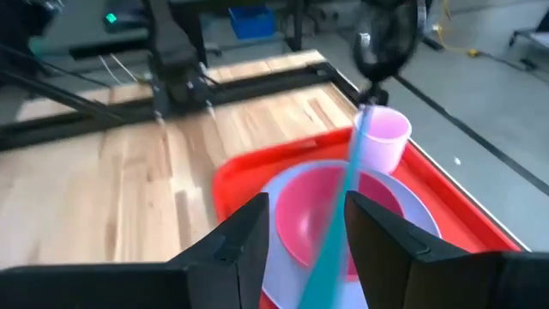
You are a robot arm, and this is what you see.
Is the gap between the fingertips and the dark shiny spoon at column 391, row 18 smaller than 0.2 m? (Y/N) Y.
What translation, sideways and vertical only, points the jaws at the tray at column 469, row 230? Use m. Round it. 0.26 m right, 0.19 m down.
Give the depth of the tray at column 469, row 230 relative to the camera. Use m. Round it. 0.40 m.
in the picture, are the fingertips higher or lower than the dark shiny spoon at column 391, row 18 Lower.
